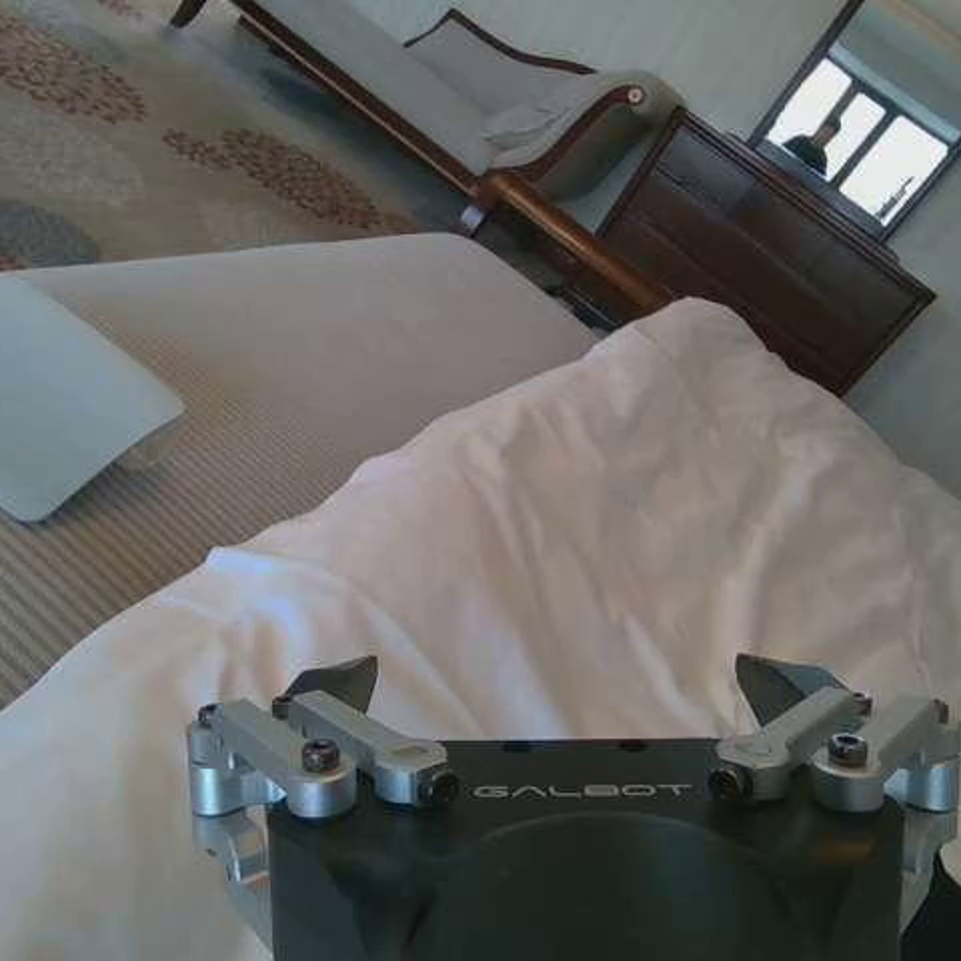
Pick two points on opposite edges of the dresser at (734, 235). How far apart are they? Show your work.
True span ≈ 108.8 cm
Edges: (639, 172), (892, 340)
Span in pixels = √((892 − 639)² + (340 − 172)²) = 304 px
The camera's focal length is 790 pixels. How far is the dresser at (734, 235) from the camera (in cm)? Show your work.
Depth = focal length × true span ÷ span in pixels = 790 × 108.8 ÷ 304 = 282.7 cm
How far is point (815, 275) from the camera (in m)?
2.78
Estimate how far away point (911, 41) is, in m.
2.80
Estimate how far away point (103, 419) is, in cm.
58.1
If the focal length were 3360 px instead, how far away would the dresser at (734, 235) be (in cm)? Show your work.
Depth = focal length × true span ÷ span in pixels = 3360 × 108.8 ÷ 304 = 1202.5 cm
